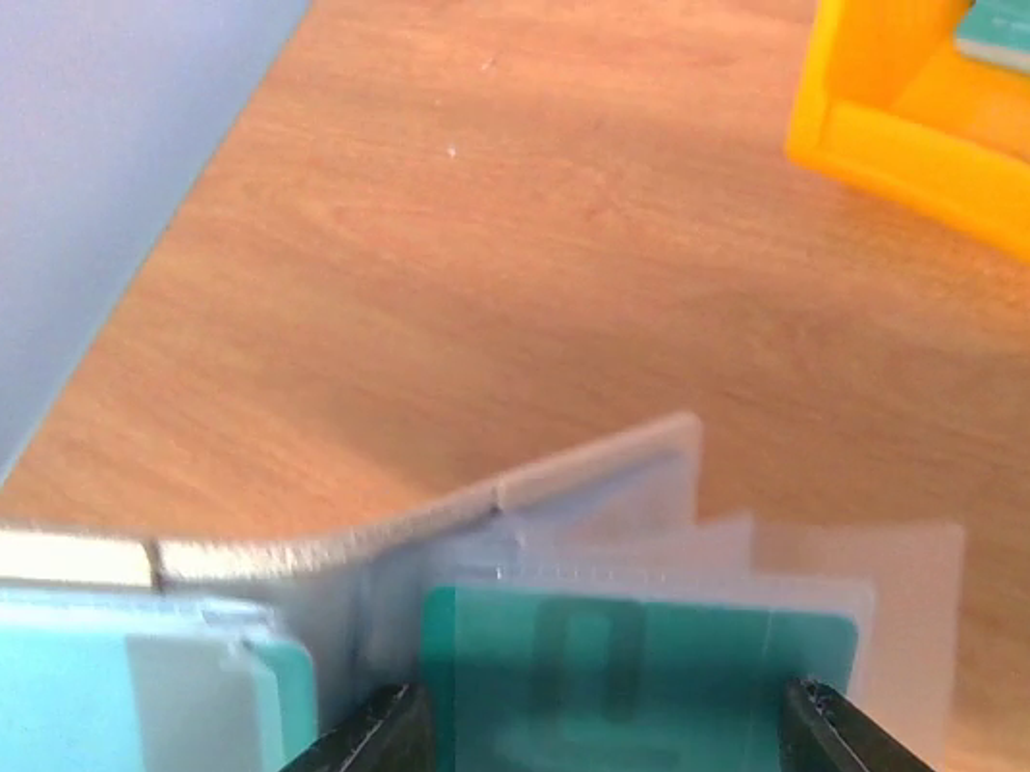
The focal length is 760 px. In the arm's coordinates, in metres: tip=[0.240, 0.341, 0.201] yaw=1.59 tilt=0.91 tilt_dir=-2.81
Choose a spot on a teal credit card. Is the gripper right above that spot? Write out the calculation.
Teal credit card: at (608, 722)
Going straight down, the gripper lands at: (608, 727)
Offset right in the picture ≈ 0.000 m
Offset up in the picture ≈ 0.001 m
Picture right, in the arm's axes = (cos(yaw), sin(yaw)) = (cos(1.59), sin(1.59)) = (-0.019, 1.000)
Picture up, in the arm's axes = (-sin(yaw), cos(yaw)) = (-1.000, -0.019)
Move = offset right * picture right + offset up * picture up = 0.000 * (-0.019, 1.000) + 0.001 * (-1.000, -0.019) = (-0.001, 0.000) m
Target = tip + move = (0.240, 0.341) + (-0.001, 0.000) = (0.239, 0.341) m
Length of the move = sqrt((-0.001)^2 + 0.000^2) = 0.001 m
Lined up (within 0.02 m)? 0.001 < 0.02, so yes
